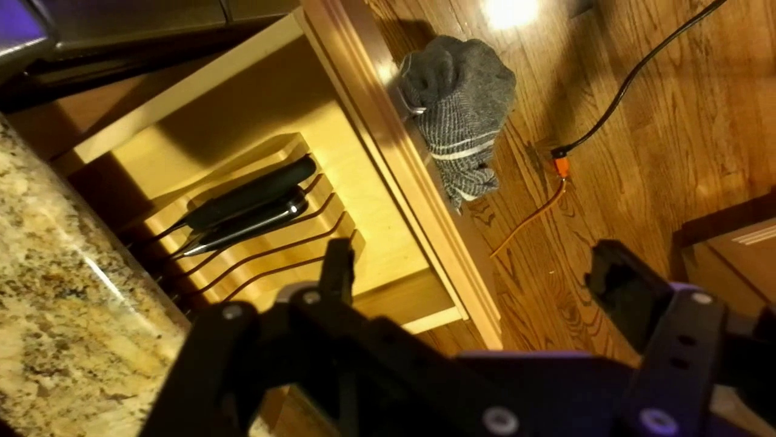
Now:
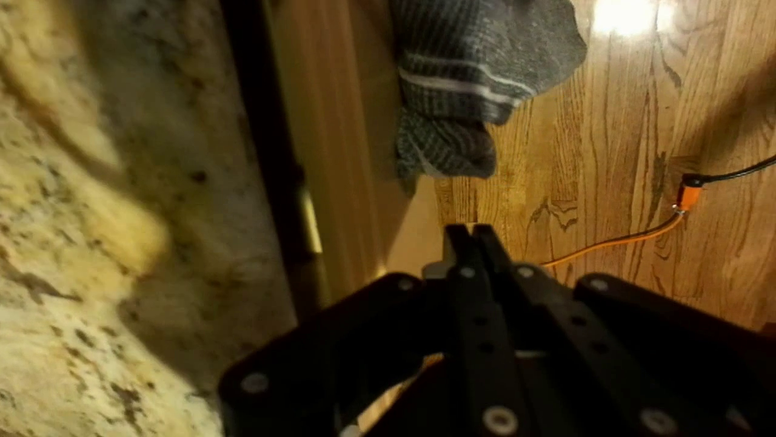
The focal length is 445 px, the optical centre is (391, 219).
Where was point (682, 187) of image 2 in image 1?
[554, 160]
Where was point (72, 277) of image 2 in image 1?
[131, 388]
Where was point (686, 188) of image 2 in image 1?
[557, 160]
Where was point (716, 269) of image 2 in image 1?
[614, 208]
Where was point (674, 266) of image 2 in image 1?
[583, 219]
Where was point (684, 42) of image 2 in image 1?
hidden
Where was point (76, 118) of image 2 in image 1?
[115, 334]
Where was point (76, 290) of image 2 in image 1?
[134, 392]
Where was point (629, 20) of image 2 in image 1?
hidden
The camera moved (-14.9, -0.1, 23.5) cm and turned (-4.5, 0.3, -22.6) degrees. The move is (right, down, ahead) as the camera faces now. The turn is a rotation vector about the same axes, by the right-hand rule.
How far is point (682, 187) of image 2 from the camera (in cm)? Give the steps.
Match in image 1: (554, 160)
Lens distortion: small
Corrected for the turn = (554, 160) rotated by (4.5, -0.3, 22.6) degrees = (570, 193)
Shift in x = 570 - 682 = -112 px
Pixels from centre = 570 - 391 = 179 px
Depth = (focal length × move right - pixels from centre × move ahead) / shift = (445 × (-14.9) - 179 × 23.5) / (-112) = (-6630.5 - 4206.5) / (-112) = -10837 / (-112) = 96.8 cm
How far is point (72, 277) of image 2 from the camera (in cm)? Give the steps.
Match in image 1: (131, 388)
Lens distortion: small
Corrected for the turn = (131, 388) rotated by (4.5, -0.3, 22.6) degrees = (95, 240)
Shift in y = 240 - 277 = -37 px
Pixels from centre = 240 - 219 = 21 px
Depth = (focal length × move down - pixels from centre × move ahead) / shift = (445 × (-0.1) - 21 × 23.5) / (-37) = (-44.5 - 493.5) / (-37) = -538 / (-37) = 14.5 cm
